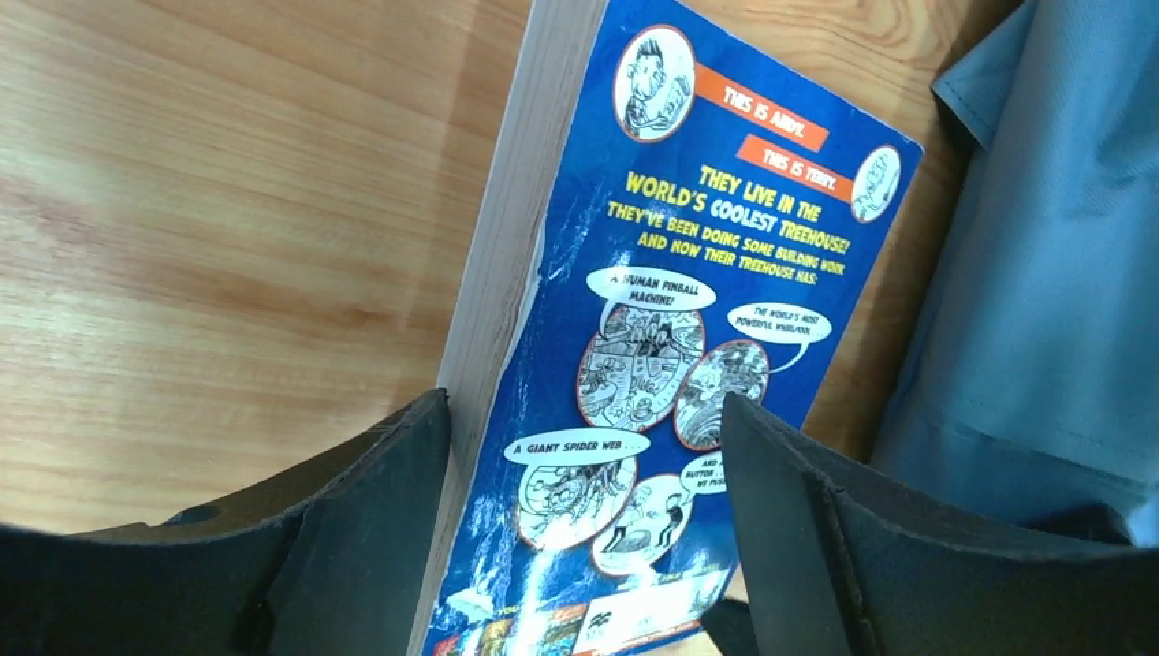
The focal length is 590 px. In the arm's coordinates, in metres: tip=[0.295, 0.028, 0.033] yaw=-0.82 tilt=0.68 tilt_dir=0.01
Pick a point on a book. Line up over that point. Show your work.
Book: pixel (643, 343)
Going straight down, the gripper lands at: (585, 402)
Error right in the image ≈ 0.017 m
Error up in the image ≈ 0.013 m
Image right, in the arm's axes = (cos(yaw), sin(yaw)) = (cos(-0.82), sin(-0.82)) = (0.682, -0.731)
Image up, in the arm's axes = (-sin(yaw), cos(yaw)) = (0.731, 0.682)
Move = error right × image right + error up × image up = 0.017 × (0.682, -0.731) + 0.013 × (0.731, 0.682) = (0.021, -0.004) m
Goal = tip + move = (0.295, 0.028) + (0.021, -0.004) = (0.316, 0.024) m
Length of the move = √(0.021² + (-0.004)²) = 0.021 m
Lined up before moving (within 0.02 m)? 0.021 ≥ 0.02, so no
